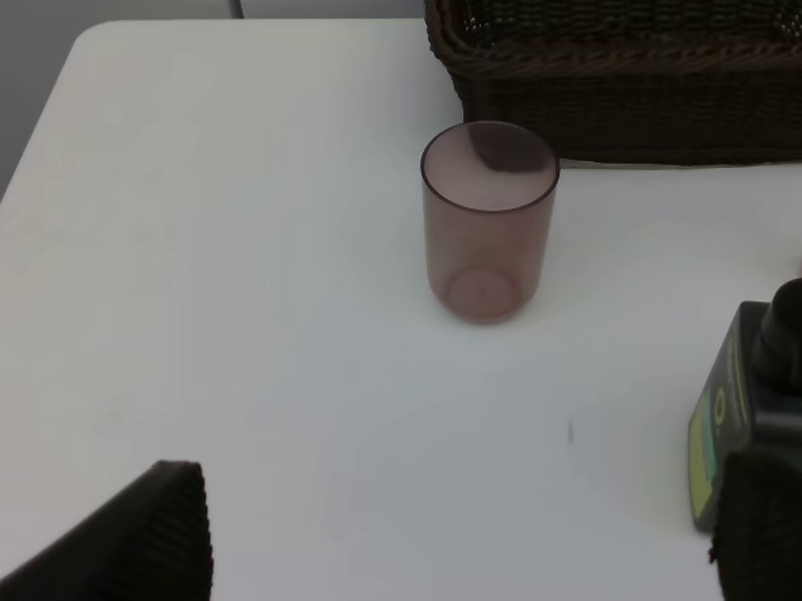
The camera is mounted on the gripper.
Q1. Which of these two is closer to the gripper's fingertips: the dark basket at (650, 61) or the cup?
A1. The cup

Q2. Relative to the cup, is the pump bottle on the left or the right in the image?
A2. Right

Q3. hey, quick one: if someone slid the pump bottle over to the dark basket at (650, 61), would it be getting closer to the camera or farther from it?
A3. Farther

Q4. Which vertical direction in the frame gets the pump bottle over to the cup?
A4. Up

